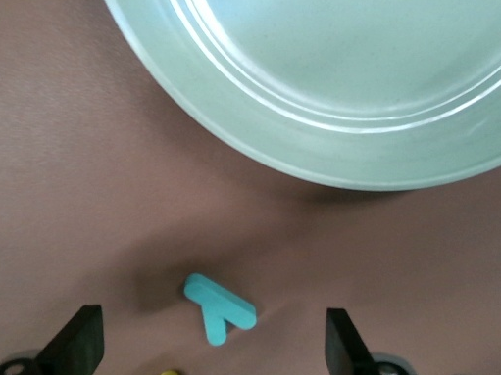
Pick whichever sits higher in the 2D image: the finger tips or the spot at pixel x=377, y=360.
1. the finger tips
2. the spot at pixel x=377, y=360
1. the finger tips
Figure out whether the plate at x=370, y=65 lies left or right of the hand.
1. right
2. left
1. right
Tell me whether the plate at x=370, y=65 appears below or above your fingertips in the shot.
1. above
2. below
1. above
